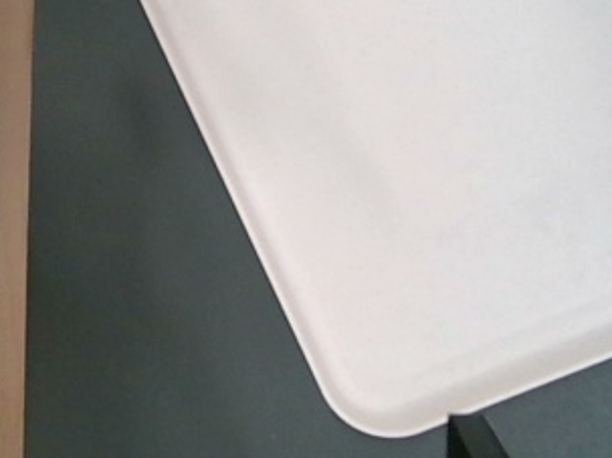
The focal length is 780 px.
<question>Give the depth of the point at (398, 368) relative to the camera. Spell it out.</question>
<answer>Thirty-eight centimetres</answer>
<question>Depth reading at the point at (283, 202)? Spell it out.</question>
<answer>Thirty-seven centimetres</answer>
<question>Check whether the distance from the camera to the point at (168, 303) is below 28 centimetres. Reply YES or NO.</question>
<answer>NO</answer>
<question>Camera-to-point at (180, 456) range? Spell it out.</question>
<answer>Forty centimetres</answer>
<question>What's the range from the camera to the point at (269, 53)? Spell it out.</question>
<answer>Thirty-six centimetres</answer>
<question>Is the separation between the point at (463, 47) and the camera under 80 centimetres? Reply YES or NO.</question>
<answer>YES</answer>
<question>Where along the depth axis is the point at (336, 450), counting from the camera? Spell it out.</question>
<answer>Forty centimetres</answer>
